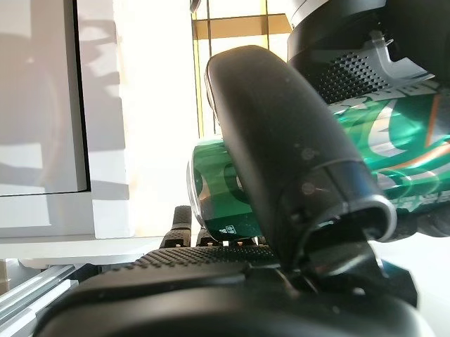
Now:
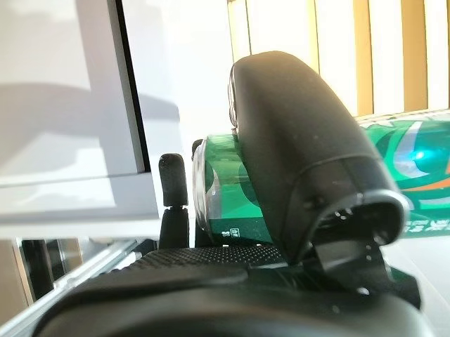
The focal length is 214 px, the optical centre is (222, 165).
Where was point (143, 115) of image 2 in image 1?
[87, 133]
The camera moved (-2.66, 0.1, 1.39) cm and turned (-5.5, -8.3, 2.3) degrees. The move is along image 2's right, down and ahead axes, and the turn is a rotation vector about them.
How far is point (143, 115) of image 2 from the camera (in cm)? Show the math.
Match in image 1: (87, 133)
Lens distortion: small
Corrected for the turn = (87, 133) rotated by (5.5, 8.3, -2.3) degrees = (124, 119)
Disparity in x = 124 − 143 = -19 px
Pixels from centre = 124 − 222 = -98 px
Depth = (focal length × move right − pixels from centre × move ahead) ÷ disparity = (214 × (-2.66) − (-98) × 1.39) ÷ (-19) = (-569.24 − (-136.22)) ÷ (-19) = -433.02 ÷ (-19) = 22.8 cm
